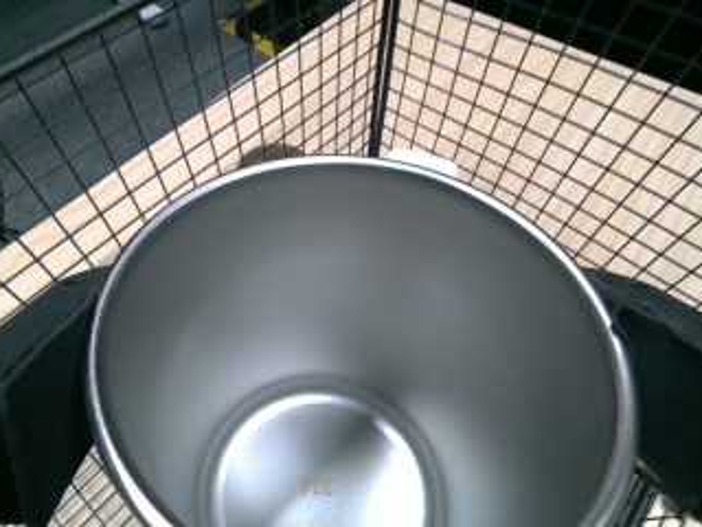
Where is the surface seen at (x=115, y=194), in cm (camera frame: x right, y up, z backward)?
(-15.4, 4.5, -29.8)

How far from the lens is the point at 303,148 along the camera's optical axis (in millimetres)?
323

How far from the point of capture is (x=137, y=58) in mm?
1393

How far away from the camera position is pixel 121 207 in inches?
11.54

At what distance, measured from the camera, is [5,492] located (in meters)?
0.058

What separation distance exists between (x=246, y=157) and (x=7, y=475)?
0.930 feet

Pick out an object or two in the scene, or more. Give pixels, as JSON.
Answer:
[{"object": "steel cup", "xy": [360, 354]}]

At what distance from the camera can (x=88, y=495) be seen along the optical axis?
0.201 metres

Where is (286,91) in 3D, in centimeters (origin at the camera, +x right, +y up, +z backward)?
(-5.0, 13.2, -36.1)

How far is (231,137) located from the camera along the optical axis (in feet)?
1.086

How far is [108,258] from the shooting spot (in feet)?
0.895

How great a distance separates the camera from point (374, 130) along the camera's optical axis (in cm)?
27.9
